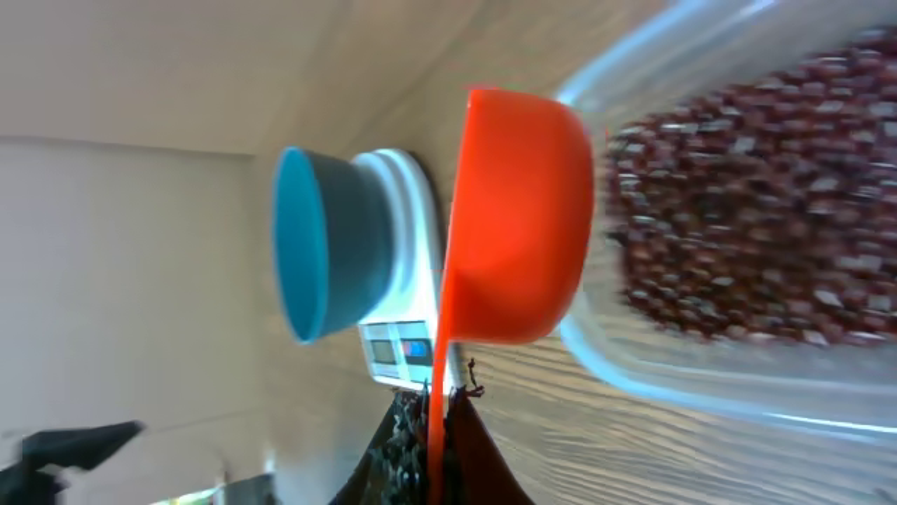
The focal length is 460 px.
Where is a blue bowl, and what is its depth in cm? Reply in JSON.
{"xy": [331, 233], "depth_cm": 32.2}
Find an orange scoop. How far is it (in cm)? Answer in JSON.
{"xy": [522, 205], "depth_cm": 9.5}
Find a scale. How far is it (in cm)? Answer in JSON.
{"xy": [397, 327], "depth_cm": 41.8}
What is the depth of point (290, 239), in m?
0.46
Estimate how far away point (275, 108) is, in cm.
82.0
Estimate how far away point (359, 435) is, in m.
0.57
